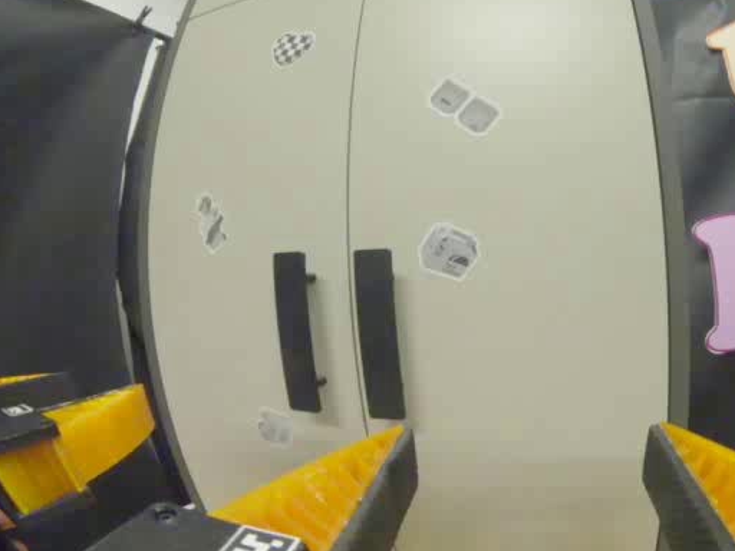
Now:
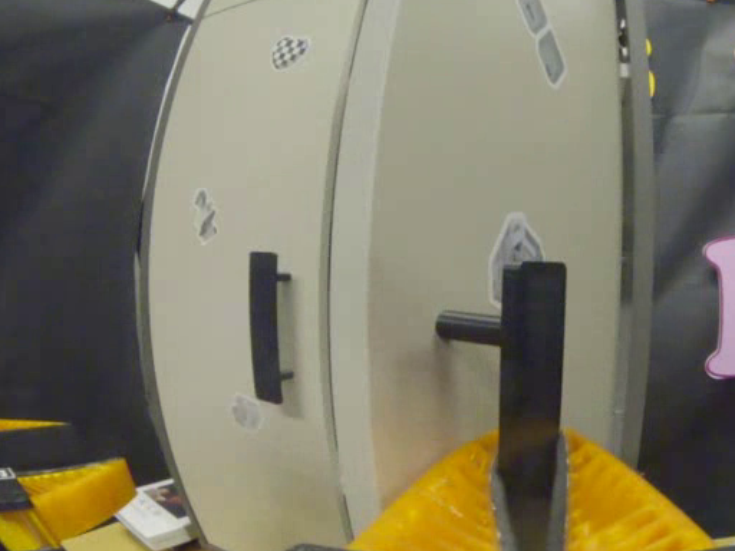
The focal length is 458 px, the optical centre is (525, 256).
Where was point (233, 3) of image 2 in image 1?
[222, 3]
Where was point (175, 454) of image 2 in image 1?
[192, 473]
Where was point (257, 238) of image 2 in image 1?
[276, 240]
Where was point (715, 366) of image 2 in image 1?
[714, 342]
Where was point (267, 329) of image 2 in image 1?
[298, 334]
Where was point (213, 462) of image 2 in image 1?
[239, 484]
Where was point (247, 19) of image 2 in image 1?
[240, 18]
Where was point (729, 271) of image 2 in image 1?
[719, 249]
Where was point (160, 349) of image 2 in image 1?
[170, 369]
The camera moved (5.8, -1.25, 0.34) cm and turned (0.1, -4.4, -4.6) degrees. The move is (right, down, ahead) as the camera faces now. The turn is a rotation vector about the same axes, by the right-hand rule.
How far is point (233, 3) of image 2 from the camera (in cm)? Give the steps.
In image 1: (222, 3)
Lens distortion: too large to triangulate
Estimated depth ≈ 40.1 cm
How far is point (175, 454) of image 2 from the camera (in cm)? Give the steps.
In image 1: (192, 473)
Lens distortion: too large to triangulate
Estimated depth ≈ 39.6 cm
